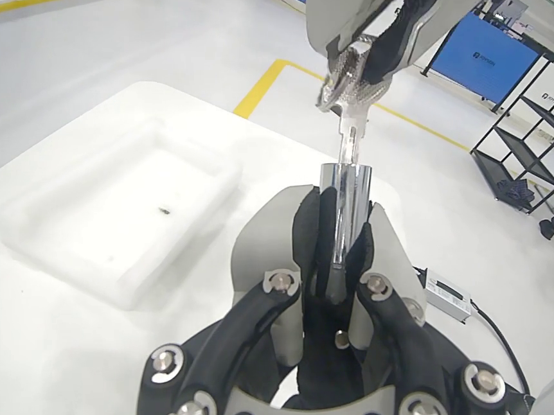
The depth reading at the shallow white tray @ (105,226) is 35.7 cm.
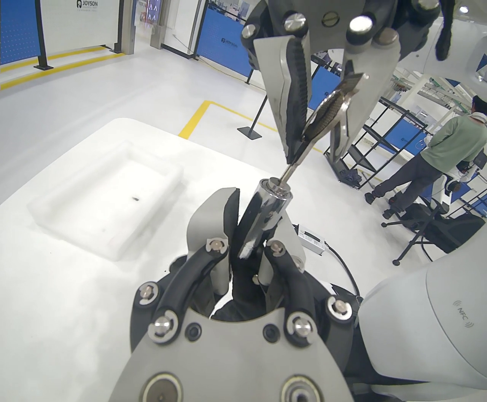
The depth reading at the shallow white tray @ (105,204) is 35.4 cm.
